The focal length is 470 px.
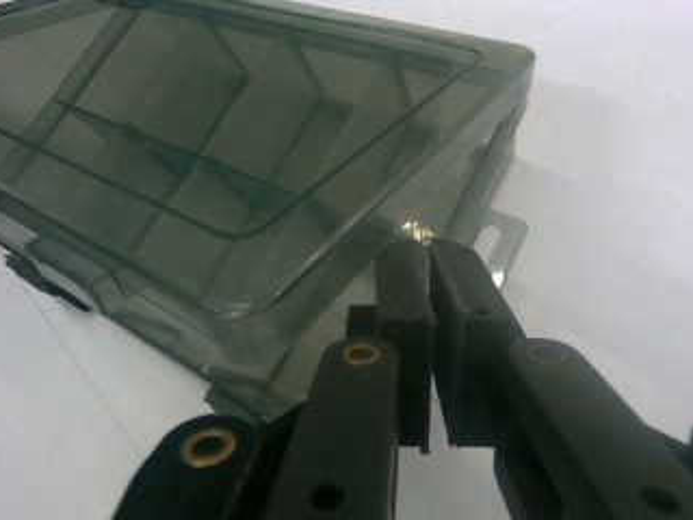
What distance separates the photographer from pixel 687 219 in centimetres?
15.6

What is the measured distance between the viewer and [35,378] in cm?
22.2

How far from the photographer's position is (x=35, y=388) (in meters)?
0.220

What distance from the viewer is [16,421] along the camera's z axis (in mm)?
216

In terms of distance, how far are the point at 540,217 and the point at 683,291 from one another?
5.3 centimetres

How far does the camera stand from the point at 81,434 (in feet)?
0.668

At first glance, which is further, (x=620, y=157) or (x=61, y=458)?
(x=61, y=458)

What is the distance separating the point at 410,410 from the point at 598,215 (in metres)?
0.126

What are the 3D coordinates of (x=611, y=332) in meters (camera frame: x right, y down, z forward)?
(0.089, 0.024, 0.152)

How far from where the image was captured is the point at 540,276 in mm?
166

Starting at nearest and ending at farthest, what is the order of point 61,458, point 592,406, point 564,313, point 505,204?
point 592,406, point 564,313, point 505,204, point 61,458

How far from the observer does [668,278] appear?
15.2 cm

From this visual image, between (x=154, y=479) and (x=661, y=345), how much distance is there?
154 mm

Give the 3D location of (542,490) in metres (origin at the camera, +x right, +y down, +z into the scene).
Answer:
(0.024, 0.029, 0.057)

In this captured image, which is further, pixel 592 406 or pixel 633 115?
pixel 633 115

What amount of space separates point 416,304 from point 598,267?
10.9cm

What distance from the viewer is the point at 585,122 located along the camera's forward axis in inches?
7.11
